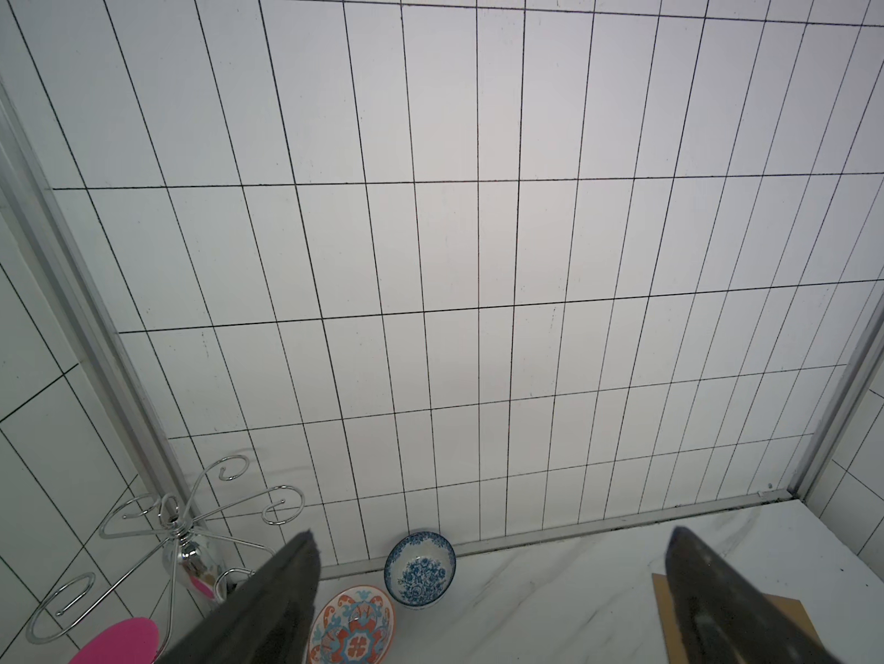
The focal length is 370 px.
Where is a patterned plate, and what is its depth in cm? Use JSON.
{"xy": [420, 563], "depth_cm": 65.2}
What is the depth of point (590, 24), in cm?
40.2
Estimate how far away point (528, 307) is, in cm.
53.7
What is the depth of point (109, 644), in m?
0.313
